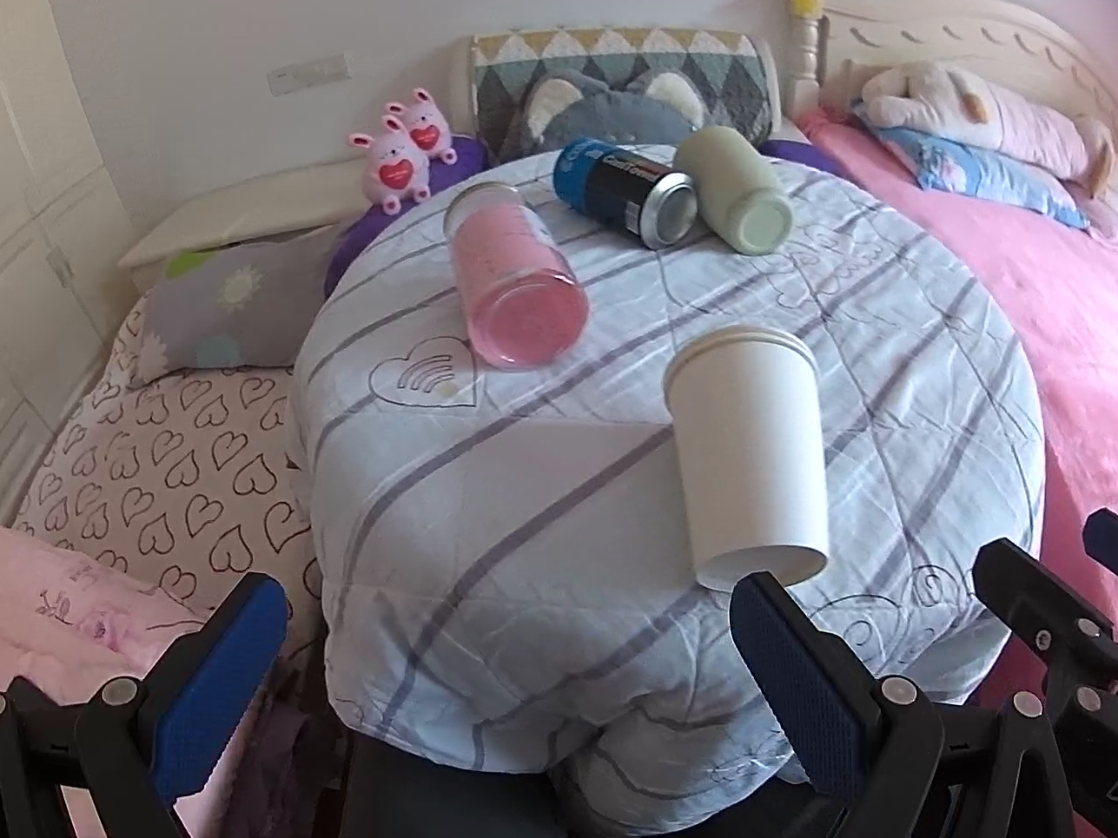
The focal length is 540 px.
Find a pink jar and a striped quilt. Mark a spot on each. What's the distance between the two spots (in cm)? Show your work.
Pink jar: pixel (524, 300), depth ≈ 27.5 cm
Striped quilt: pixel (519, 613), depth ≈ 21.8 cm
Gap in the image plane ≈ 14.5 cm
Depth gap = 27.5 − 21.8 = 5.7 cm
Straight-line distance = √(gap in the image plane² + depth gap²) = √(14.5² + 5.7²) = 15.6 cm
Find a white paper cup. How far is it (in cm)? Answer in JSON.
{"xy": [741, 390], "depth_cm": 19.3}
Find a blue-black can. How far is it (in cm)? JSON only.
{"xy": [605, 182], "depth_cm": 37.4}
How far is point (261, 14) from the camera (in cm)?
104.6
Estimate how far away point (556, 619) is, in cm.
21.1
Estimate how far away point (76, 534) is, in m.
0.819
